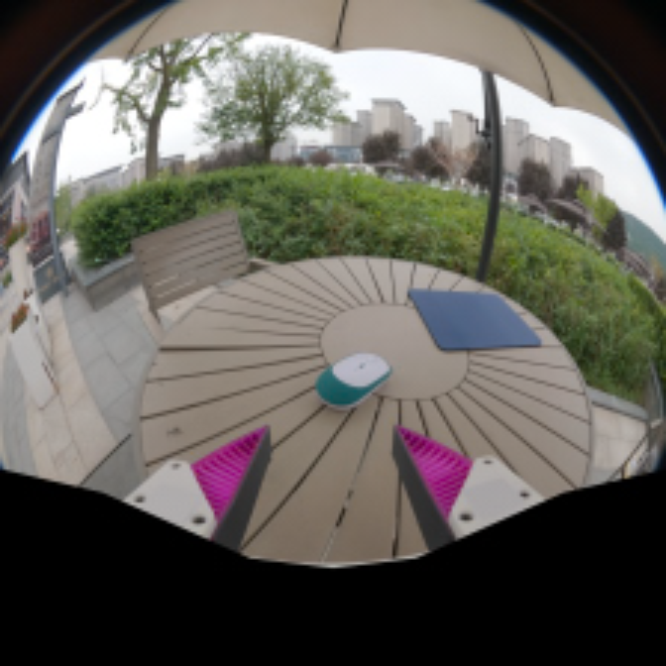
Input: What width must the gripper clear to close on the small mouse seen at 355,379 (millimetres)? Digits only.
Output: 49
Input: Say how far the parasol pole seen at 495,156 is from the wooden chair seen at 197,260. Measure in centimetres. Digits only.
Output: 120.1
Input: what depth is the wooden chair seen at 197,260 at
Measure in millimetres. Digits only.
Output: 885
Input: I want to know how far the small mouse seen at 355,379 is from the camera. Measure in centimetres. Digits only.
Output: 29.4
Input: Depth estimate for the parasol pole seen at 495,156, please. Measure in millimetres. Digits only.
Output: 632
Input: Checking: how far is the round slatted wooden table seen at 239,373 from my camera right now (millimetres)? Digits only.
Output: 330
